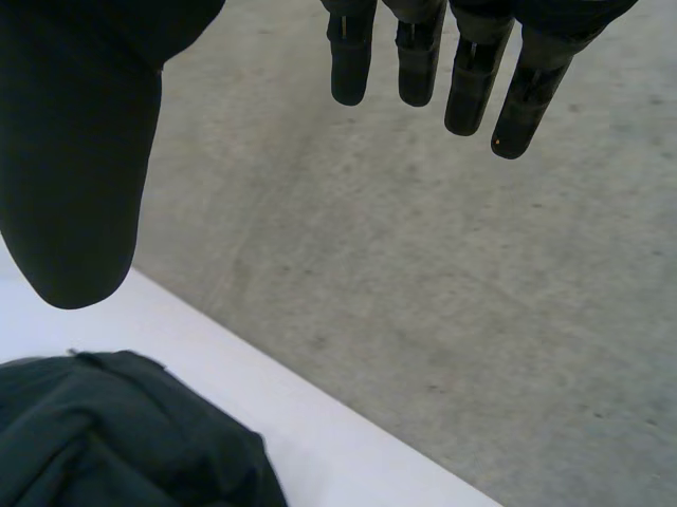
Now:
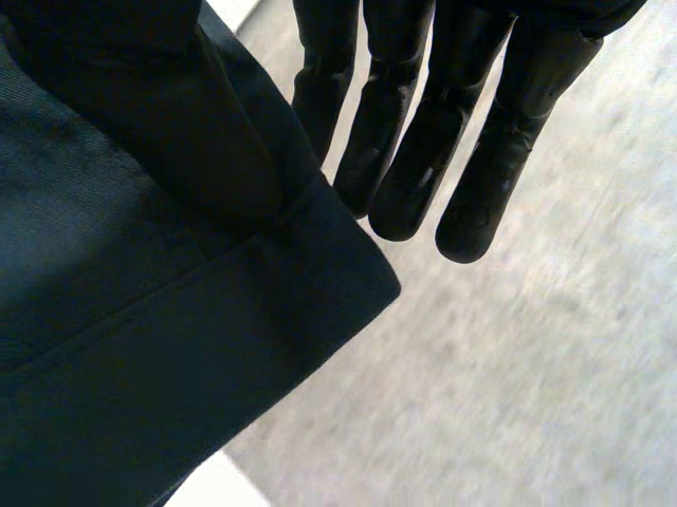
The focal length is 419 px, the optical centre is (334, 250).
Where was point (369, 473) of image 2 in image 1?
[349, 302]
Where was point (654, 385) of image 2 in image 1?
[603, 169]
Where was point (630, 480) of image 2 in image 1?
[582, 257]
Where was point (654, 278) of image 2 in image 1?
[605, 64]
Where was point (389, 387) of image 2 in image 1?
[357, 219]
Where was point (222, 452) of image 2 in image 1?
[204, 313]
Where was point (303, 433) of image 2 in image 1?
[279, 279]
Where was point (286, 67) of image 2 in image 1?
out of view
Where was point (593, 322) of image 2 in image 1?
[548, 120]
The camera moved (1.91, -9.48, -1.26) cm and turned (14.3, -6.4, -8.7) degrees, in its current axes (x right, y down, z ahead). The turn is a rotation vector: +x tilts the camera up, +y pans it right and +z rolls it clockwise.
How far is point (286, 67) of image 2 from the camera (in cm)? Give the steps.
Same point in image 1: out of view, so can't triangulate
Estimated depth ≈ 88.8 cm
